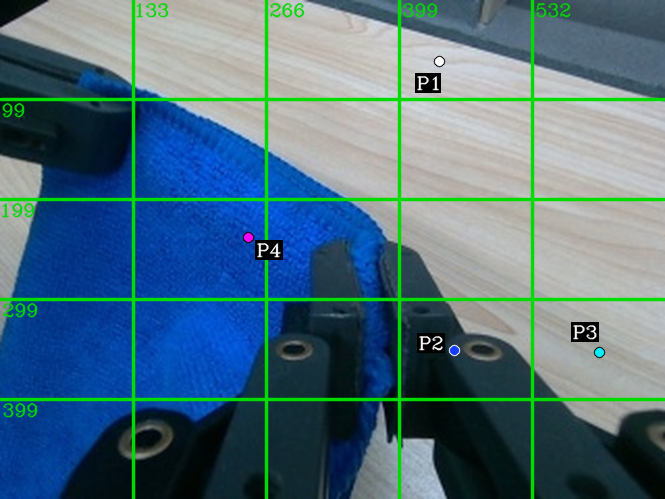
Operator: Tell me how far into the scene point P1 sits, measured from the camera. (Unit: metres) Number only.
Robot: 0.314
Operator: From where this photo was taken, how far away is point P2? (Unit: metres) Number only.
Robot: 0.069
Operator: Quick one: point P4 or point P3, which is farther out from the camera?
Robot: point P3
